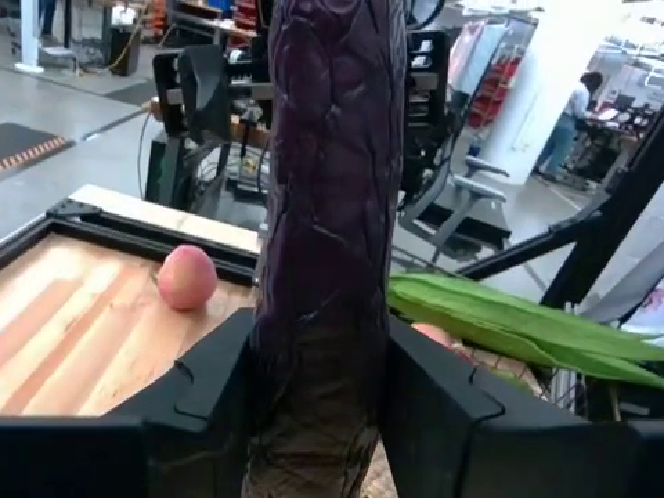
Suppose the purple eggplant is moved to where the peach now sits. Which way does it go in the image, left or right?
left
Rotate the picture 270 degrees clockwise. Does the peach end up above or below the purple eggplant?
below
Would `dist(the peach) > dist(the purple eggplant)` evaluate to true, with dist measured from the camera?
yes
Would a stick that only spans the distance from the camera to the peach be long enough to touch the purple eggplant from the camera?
yes
